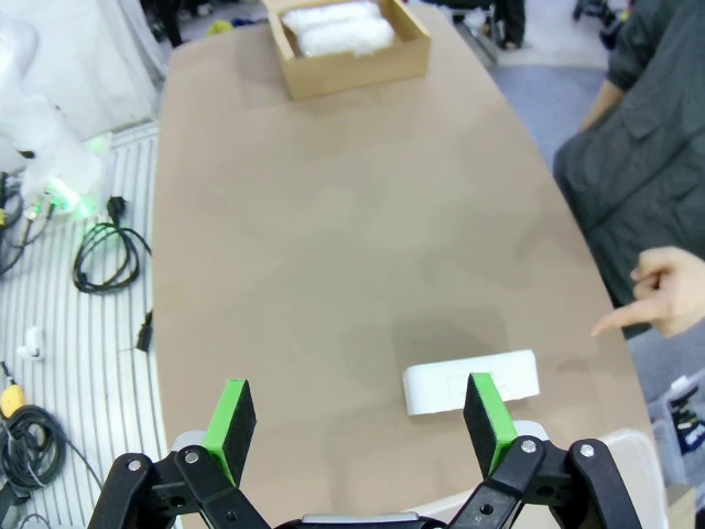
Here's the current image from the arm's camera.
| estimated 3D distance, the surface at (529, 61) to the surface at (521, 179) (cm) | 209.4 |
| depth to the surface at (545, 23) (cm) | 230.6 |
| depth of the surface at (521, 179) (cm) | 55.5 |
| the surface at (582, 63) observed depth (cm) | 211.8 |
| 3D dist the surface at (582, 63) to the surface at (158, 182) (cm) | 270.7 |
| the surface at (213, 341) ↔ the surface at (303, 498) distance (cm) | 21.2 |
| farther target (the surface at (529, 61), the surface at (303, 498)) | surface at (529, 61) |
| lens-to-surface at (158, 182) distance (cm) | 56.4 |
